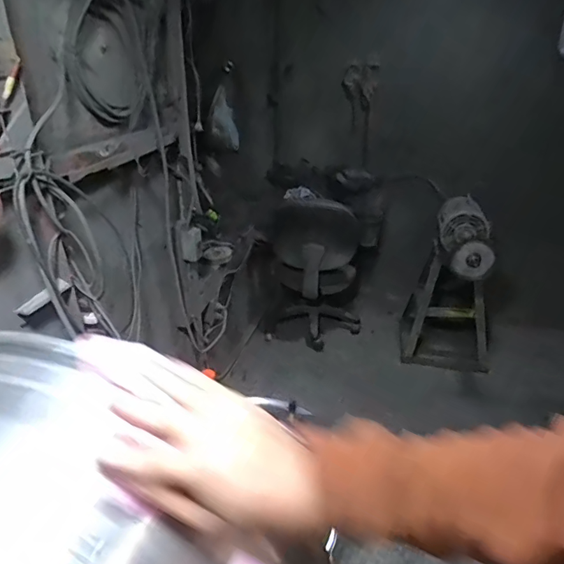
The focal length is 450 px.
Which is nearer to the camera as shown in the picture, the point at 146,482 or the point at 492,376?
the point at 146,482

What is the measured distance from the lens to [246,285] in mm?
1949

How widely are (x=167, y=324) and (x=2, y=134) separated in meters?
0.803

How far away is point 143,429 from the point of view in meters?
0.294

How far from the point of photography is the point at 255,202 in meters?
1.924

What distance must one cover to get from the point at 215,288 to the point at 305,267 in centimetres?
50.9

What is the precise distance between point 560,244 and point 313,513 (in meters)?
1.559

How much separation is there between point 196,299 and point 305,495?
4.078ft

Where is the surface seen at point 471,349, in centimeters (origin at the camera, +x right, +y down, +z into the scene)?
(80.7, 29.1, 189.9)

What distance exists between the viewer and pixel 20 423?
0.297 m

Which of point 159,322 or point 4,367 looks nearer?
point 4,367

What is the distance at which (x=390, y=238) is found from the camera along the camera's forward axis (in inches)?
72.52

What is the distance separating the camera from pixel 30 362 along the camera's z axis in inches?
12.99

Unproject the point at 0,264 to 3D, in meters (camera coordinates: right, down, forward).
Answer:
(-0.457, -0.027, 0.738)

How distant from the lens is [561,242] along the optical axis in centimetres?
149.9

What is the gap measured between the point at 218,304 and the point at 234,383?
1.417ft

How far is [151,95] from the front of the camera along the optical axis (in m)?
1.119

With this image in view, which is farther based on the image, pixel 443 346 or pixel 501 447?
pixel 443 346

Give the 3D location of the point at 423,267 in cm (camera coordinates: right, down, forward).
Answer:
(58.5, -5.4, 186.7)

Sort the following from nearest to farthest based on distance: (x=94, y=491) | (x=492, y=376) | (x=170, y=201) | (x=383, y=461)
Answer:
(x=94, y=491) < (x=383, y=461) < (x=170, y=201) < (x=492, y=376)

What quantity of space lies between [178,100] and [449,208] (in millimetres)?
1041

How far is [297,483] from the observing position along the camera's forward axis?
272 mm

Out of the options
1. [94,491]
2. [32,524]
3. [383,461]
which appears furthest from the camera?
[383,461]
